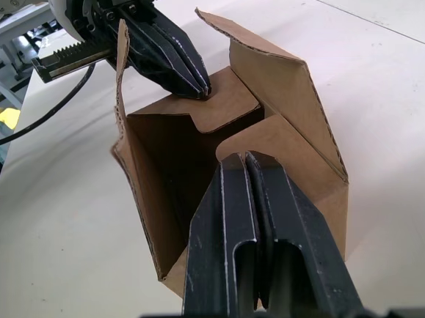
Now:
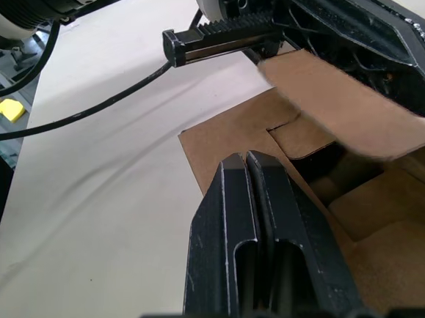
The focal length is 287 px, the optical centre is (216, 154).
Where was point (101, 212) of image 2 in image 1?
[77, 197]
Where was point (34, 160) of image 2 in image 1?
[21, 156]
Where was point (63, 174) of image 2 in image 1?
[46, 166]
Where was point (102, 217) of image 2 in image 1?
[77, 202]
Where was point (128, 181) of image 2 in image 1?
[101, 169]
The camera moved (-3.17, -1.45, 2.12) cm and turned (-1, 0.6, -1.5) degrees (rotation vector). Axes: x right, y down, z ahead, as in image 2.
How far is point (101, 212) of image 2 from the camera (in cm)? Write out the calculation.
Match in image 1: (77, 197)
Lens distortion: small
With the camera's turn undone = (77, 197) rotated by (1, -0.6, 1.5) degrees = (73, 188)
Parallax in x = 73 - 101 = -28 px
Pixels from centre = 73 - 216 = -143 px
Depth = (focal length * move right - pixels from centre * move ahead) / parallax = (287 * (-3.17) - (-143) * 2.12) / (-28) = (-909.79 - (-303.16)) / (-28) = -606.63 / (-28) = 21.7 cm
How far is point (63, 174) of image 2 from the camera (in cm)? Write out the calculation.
Match in image 1: (46, 166)
Lens distortion: small
With the camera's turn undone = (46, 166) rotated by (1, -0.6, 1.5) degrees = (42, 157)
Parallax in x = 42 - 63 = -21 px
Pixels from centre = 42 - 216 = -174 px
Depth = (focal length * move right - pixels from centre * move ahead) / parallax = (287 * (-3.17) - (-174) * 2.12) / (-21) = (-909.79 - (-368.88)) / (-21) = -540.91 / (-21) = 25.8 cm
